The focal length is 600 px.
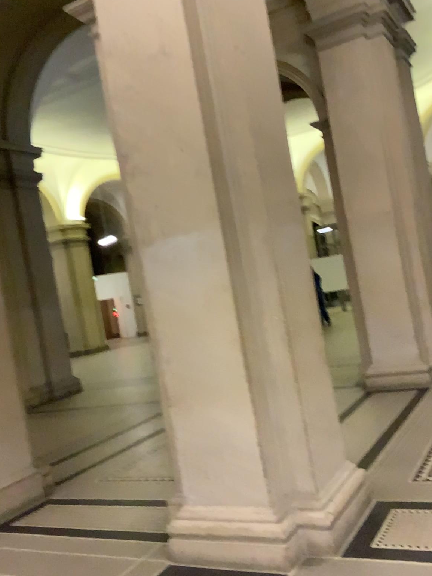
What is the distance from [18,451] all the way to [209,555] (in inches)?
86.6

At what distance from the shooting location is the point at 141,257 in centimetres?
348

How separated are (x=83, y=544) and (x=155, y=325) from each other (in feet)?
4.87

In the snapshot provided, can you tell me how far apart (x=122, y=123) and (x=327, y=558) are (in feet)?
8.31

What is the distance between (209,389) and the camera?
10.5 feet

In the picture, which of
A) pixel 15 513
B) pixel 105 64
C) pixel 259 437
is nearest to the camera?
pixel 259 437

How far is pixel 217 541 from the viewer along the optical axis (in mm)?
3192

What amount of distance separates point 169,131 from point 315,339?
1410 mm

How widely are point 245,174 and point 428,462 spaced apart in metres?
2.34

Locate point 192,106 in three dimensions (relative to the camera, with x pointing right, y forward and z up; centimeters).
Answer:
(-12, 312, 95)

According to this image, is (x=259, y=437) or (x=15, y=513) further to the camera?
(x=15, y=513)

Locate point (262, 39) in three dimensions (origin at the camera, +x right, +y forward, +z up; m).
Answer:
(0.27, 3.44, 1.43)

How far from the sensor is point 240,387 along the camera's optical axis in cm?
312

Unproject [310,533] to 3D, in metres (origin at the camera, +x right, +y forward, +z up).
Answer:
(0.49, 3.08, -1.26)

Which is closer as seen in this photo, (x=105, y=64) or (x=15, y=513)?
(x=105, y=64)

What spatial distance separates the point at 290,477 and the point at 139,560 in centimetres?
101

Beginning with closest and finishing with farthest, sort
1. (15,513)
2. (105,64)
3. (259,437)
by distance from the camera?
(259,437), (105,64), (15,513)

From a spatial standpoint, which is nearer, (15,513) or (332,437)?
(332,437)

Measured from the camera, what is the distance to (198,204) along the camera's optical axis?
124 inches

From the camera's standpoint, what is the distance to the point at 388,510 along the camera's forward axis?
11.2 feet

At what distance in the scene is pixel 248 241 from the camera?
126 inches

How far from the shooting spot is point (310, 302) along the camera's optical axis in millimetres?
3461

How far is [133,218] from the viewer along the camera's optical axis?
11.1ft
